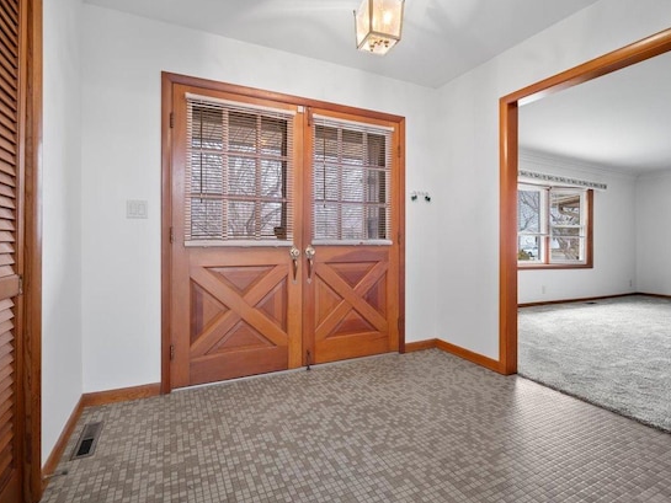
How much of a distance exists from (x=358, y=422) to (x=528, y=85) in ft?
8.74

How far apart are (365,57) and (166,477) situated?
3092 mm

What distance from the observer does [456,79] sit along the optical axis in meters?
3.28

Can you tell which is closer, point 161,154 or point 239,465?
point 239,465

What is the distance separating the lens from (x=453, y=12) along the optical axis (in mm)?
2313

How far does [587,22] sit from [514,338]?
88.6 inches

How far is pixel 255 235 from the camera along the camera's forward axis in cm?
270

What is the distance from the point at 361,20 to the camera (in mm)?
1761

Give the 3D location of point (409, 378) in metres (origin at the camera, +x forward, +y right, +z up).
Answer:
(2.69, 0.57, -0.98)

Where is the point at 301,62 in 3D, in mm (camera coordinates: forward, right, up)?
(2872, -283, 1555)

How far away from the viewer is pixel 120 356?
2319 mm

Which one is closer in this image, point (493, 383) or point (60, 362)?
point (60, 362)

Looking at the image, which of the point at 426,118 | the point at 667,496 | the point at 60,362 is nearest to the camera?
the point at 667,496

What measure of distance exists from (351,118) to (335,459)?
8.51 feet

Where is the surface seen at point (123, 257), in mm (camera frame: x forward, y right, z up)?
(2331, -1409, -41)

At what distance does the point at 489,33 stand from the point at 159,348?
326 centimetres

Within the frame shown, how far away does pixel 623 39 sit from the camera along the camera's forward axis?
207 cm

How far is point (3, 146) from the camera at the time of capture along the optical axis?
1.18 m

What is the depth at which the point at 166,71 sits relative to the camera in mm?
2436

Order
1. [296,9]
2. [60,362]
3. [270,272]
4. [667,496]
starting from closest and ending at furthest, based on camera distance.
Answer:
1. [667,496]
2. [60,362]
3. [296,9]
4. [270,272]

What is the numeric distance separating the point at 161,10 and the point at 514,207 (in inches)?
115

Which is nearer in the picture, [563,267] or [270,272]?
[270,272]

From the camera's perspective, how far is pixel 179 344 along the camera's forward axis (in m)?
2.46
